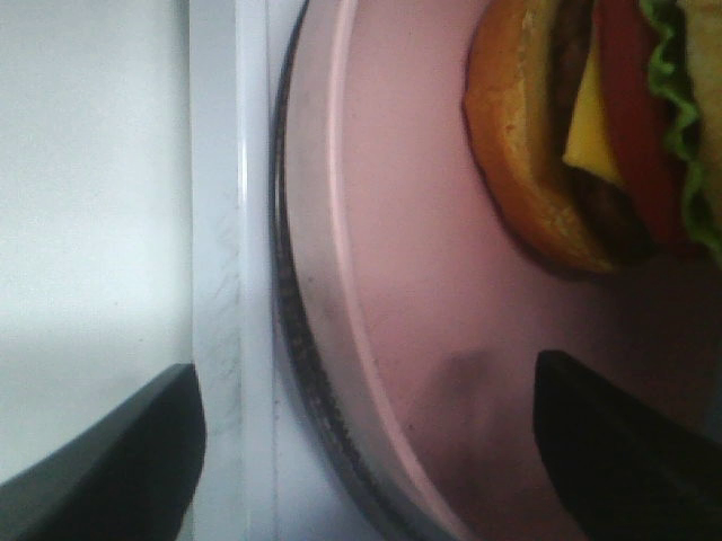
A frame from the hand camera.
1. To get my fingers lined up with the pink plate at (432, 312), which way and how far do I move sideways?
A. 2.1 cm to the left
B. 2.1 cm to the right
B
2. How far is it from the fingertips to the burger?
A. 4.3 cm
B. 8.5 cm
B
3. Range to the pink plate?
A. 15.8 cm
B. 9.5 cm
A
